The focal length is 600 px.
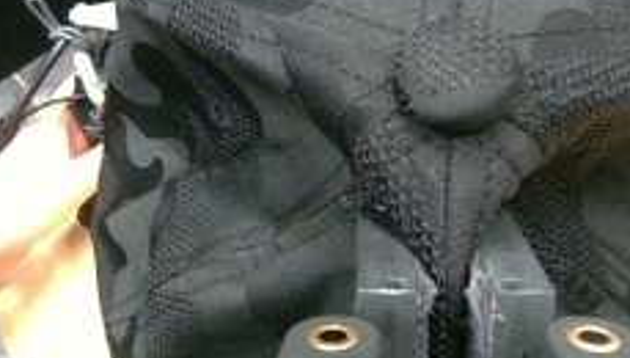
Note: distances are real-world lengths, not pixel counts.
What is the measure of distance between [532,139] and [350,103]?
3.1 cm

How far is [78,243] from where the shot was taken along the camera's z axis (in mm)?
467

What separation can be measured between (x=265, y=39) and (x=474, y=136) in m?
0.046

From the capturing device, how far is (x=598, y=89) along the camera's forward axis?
0.097 meters

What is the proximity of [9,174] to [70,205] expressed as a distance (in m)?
0.039

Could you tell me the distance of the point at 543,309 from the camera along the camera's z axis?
0.255 feet

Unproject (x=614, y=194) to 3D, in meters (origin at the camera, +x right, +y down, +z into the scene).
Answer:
(0.064, 0.003, 0.121)

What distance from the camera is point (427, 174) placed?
0.092 m

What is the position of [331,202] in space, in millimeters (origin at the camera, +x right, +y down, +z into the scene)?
(3, 5, 116)

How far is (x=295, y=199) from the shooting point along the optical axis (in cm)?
12.4

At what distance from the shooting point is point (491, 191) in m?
0.091

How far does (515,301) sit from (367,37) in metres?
0.055

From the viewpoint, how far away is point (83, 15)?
375mm

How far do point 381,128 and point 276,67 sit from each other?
2.8 centimetres

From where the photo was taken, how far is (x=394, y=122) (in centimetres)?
9.5

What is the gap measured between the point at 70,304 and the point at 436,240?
1.326ft

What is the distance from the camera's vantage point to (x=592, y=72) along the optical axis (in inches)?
3.85

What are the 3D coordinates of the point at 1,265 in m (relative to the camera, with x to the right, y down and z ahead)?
(-0.198, 0.056, 0.400)
